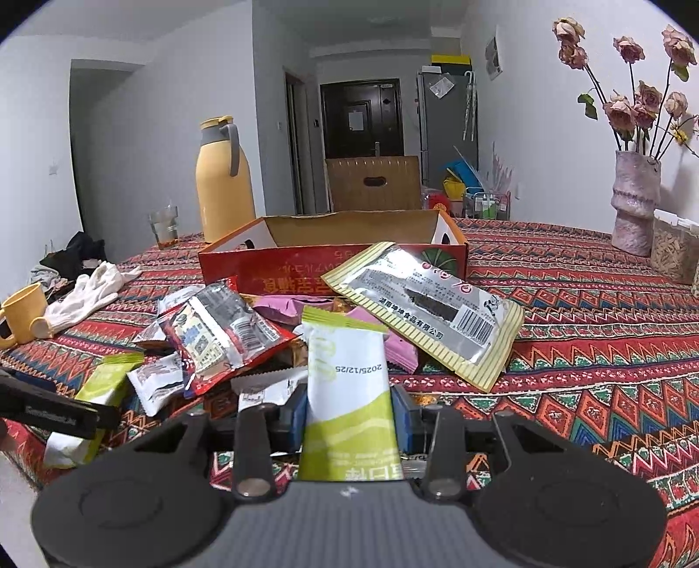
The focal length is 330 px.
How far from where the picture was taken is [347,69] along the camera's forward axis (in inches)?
149.77

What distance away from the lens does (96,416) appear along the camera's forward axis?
6.22 inches

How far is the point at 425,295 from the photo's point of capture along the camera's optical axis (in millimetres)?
271

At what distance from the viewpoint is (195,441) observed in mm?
71

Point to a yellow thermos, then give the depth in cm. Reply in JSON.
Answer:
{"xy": [223, 183], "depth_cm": 66.8}

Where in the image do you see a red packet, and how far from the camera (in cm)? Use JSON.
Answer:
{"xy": [219, 341], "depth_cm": 23.2}

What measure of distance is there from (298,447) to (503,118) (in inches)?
96.94

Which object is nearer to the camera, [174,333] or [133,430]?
[133,430]

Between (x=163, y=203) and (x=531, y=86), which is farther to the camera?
(x=163, y=203)

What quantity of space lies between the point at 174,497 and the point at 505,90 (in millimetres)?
2432

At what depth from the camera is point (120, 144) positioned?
2.617m

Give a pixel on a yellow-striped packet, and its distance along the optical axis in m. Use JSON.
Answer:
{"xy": [428, 315], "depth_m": 0.267}

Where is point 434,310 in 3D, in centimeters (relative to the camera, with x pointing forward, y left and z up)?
(26.5, -6.9, 0.4)

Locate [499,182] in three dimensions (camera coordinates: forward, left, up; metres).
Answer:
(2.093, -1.099, 0.984)

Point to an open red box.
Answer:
[332,262]

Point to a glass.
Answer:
(164,226)

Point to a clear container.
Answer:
(675,249)

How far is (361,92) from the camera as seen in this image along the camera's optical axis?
402.0 centimetres

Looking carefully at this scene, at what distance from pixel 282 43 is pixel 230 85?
3.552 ft

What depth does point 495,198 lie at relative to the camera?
6.372 ft

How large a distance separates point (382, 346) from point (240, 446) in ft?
0.344

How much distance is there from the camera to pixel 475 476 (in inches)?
6.05

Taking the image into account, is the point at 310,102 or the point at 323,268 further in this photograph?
the point at 310,102
